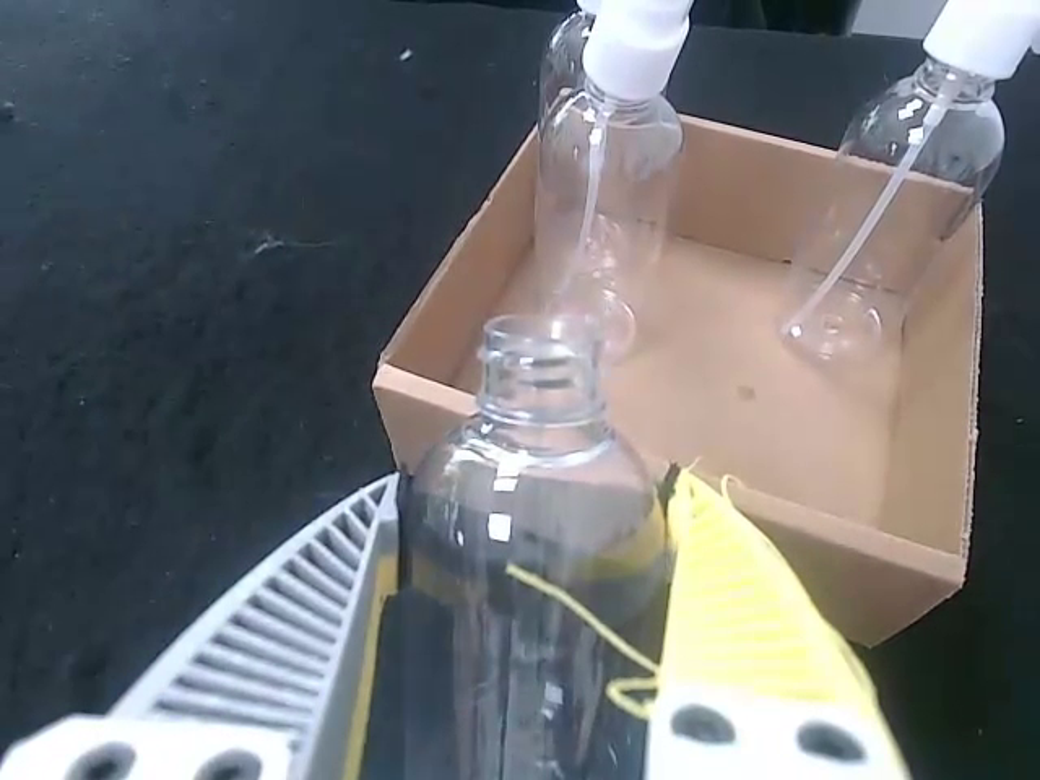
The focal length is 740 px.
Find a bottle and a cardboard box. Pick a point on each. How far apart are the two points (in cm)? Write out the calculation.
Bottle: pixel (537, 488), depth ≈ 11.1 cm
Cardboard box: pixel (853, 470), depth ≈ 25.4 cm
Difference in the image plane ≈ 11.7 cm
Depth difference = 25.4 − 11.1 = 14.3 cm
Straight-line distance = √(difference in the image plane² + depth difference²) = √(11.7² + 14.3²) = 18.5 cm
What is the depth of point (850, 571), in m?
0.187
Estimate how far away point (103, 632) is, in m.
0.225
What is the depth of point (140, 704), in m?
0.080
